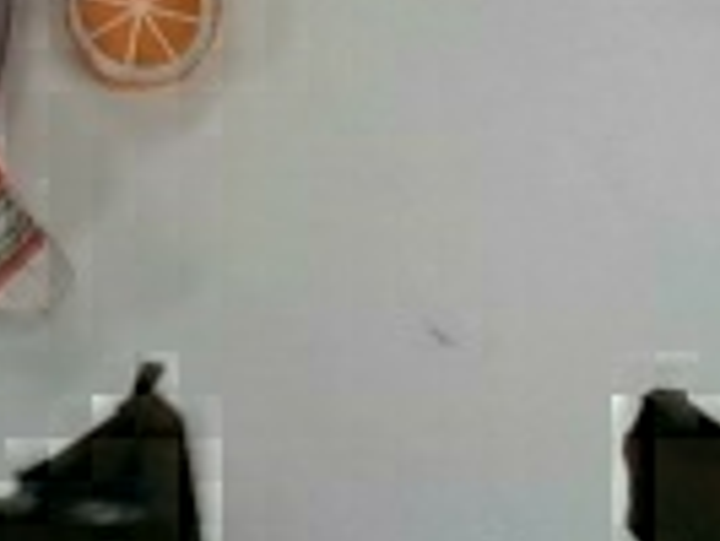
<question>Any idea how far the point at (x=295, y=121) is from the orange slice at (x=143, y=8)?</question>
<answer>Just about 0.063 meters.</answer>
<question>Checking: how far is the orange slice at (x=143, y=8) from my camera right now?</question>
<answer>It's roughly 0.539 meters from the lens.</answer>
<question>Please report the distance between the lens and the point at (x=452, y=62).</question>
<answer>I'd say 0.561 meters.</answer>
